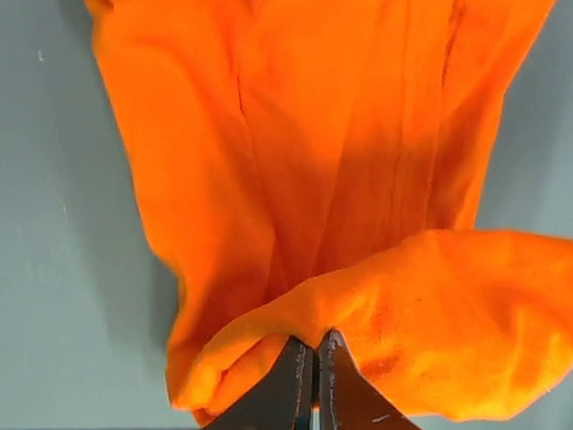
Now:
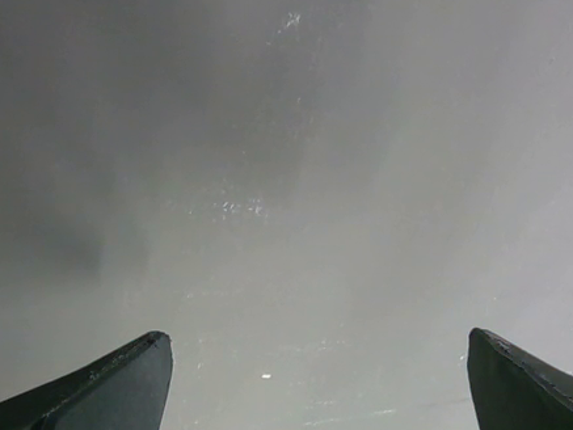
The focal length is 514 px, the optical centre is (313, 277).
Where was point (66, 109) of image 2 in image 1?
out of view
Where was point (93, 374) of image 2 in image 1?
on the gripper
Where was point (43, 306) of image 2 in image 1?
out of view
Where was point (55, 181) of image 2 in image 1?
out of view
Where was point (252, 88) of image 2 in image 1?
out of view
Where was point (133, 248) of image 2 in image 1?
out of view
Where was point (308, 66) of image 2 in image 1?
out of view
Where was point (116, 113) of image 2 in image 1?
out of view
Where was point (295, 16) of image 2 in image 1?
out of view
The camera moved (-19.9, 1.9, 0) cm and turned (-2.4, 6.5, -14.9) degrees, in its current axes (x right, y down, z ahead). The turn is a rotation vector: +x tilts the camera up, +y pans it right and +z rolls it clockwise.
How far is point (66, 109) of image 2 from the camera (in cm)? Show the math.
In image 1: out of view, so can't triangulate
Estimated depth ~ 12.9 cm
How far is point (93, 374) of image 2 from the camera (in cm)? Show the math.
In image 1: it moves with the camera, so can't triangulate
Estimated depth ~ 10.7 cm
